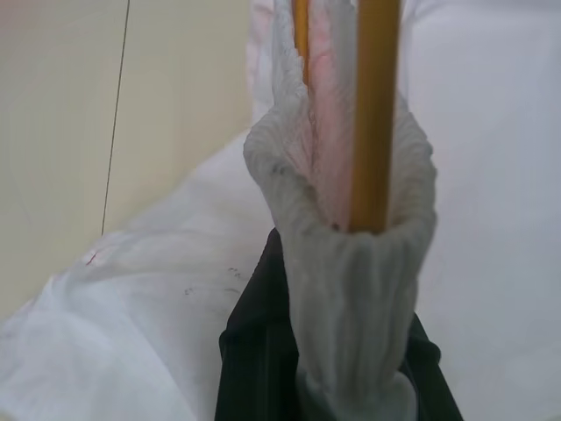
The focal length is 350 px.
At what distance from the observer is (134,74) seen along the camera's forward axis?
0.289 metres

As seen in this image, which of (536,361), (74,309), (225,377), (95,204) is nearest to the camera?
(225,377)

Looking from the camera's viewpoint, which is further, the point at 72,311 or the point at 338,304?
the point at 72,311

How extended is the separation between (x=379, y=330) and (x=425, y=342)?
0.040 ft

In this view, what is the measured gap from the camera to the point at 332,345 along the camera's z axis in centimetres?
6.2

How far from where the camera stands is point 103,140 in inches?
11.45

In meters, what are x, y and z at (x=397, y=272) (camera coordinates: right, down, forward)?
(0.023, 0.012, 0.066)

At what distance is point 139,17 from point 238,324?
323 millimetres

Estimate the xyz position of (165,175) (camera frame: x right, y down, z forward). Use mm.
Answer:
(-83, -27, 250)

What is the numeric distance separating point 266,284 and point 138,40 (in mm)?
300

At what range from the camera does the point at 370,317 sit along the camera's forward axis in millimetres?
63

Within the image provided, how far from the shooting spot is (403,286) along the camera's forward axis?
67 mm

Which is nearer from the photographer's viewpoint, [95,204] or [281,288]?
[281,288]

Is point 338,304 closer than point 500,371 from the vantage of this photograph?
Yes

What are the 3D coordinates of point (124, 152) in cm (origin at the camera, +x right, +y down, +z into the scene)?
(-12.4, -4.8, 27.4)

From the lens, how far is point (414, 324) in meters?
0.072

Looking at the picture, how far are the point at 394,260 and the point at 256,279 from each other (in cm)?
2.8

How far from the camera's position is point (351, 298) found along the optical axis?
6.3 centimetres

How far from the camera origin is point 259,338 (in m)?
0.063

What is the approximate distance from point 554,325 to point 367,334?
129 millimetres

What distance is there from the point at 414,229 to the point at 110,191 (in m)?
0.255

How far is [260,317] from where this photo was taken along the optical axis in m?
0.065

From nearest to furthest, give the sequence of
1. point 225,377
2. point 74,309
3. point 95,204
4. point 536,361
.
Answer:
point 225,377
point 536,361
point 74,309
point 95,204
